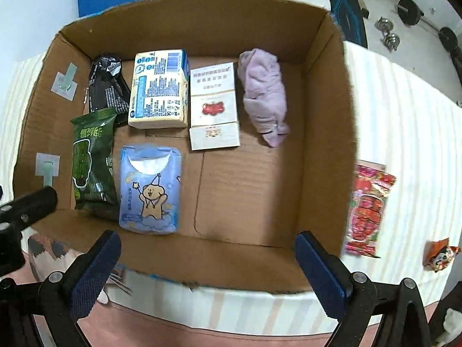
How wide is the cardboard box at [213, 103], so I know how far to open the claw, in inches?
around 2.1 in
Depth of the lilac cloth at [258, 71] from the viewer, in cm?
around 19.2 cm
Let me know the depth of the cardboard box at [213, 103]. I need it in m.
around 0.231 m
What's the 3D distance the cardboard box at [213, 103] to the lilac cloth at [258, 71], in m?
around 0.065 m
